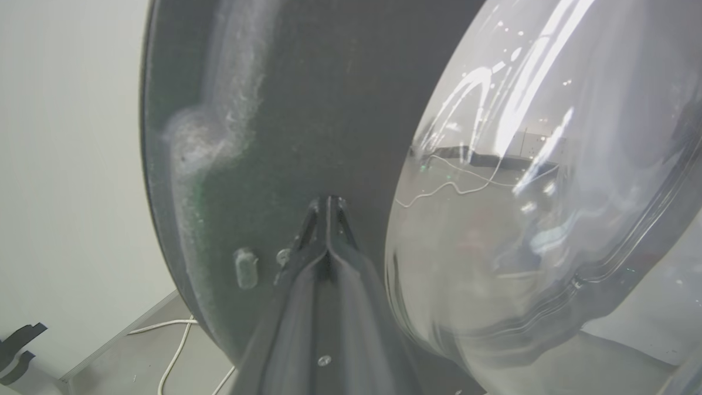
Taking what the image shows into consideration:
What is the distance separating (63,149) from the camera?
0.477m

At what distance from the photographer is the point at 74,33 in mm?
424

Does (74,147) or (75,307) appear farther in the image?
(75,307)

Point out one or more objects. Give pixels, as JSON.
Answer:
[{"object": "white cable", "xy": [179, 348]}]

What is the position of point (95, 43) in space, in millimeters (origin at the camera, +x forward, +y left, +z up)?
(451, 442, 266)

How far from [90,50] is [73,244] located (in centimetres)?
38.0

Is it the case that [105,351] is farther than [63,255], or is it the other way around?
[105,351]

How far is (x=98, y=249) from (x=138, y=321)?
0.271 m

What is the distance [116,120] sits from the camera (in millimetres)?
524

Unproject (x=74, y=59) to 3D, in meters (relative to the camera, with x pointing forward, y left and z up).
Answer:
(0.438, 0.467, 0.233)

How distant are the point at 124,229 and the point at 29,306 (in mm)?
219

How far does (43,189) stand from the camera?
1.557 feet

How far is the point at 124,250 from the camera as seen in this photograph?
0.632 m

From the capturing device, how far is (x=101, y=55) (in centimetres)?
46.4

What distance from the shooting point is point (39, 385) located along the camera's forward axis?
0.536 meters

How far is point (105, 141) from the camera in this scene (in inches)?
20.57

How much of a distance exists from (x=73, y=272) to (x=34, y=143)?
0.281 metres
